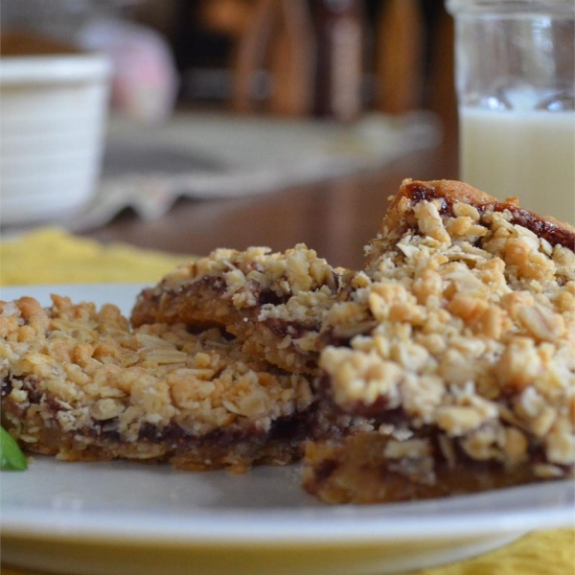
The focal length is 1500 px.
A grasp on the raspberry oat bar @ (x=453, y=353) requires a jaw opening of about 6 cm.
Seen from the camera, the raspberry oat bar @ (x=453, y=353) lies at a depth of 27 cm.
